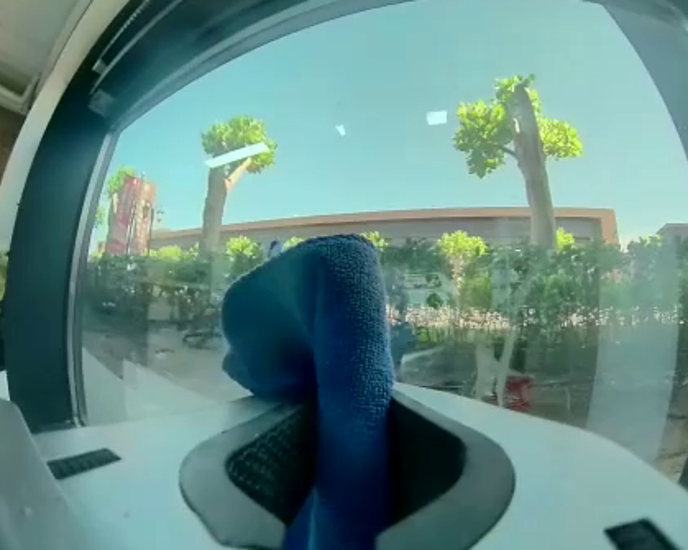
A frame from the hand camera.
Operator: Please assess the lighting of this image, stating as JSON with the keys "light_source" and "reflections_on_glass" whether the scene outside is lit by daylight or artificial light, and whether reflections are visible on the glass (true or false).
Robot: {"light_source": "daylight", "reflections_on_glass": true}
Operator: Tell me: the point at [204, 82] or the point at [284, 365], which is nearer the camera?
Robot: the point at [284, 365]
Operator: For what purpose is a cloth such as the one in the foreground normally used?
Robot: It is normally used for wiping and cleaning surfaces.
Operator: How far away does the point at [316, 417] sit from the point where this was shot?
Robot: 8.4 cm
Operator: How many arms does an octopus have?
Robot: An octopus has eight arms.
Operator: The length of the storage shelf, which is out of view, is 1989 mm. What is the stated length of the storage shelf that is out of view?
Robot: The stated length of the storage shelf is 1989 mm.
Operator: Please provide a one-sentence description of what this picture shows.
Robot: The picture shows a blue cloth held at a gripper in front of a large window, beyond which trees, hedges and a long, low building stand under a clear sky.
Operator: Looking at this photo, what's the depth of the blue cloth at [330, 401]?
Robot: 8.2 cm
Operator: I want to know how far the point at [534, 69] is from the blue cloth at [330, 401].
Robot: 30.3 cm
